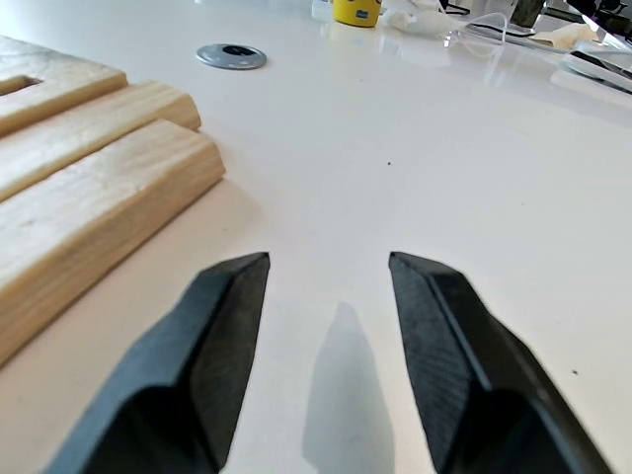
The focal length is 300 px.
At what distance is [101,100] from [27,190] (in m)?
0.07

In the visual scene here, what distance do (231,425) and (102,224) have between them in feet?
0.25

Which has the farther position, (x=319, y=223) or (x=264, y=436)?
(x=319, y=223)

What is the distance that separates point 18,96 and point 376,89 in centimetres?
24.1

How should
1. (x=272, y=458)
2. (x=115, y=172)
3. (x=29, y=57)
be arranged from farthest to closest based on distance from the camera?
(x=29, y=57) > (x=115, y=172) > (x=272, y=458)

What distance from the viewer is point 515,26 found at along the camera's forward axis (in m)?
0.62

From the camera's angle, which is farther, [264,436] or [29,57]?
[29,57]

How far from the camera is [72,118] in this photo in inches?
5.25

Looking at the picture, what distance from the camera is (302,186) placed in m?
0.16

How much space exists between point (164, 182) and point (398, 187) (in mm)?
119

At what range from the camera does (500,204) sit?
0.17 meters

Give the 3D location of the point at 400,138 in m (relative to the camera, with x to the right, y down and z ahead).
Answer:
(0.056, -0.078, 0.209)

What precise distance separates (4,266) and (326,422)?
101mm

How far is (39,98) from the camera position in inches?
5.25

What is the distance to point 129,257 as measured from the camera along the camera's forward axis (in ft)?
0.38

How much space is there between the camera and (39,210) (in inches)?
3.84

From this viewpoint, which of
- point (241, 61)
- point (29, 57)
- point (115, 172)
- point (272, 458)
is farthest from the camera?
point (241, 61)

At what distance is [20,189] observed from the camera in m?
0.10

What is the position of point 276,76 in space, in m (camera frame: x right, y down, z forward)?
(-0.038, -0.149, 0.256)

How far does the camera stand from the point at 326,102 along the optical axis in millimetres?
234

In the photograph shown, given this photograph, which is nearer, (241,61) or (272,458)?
(272,458)

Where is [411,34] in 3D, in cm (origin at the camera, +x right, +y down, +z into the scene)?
(13.7, -32.9, 45.4)

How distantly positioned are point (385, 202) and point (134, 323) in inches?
4.90
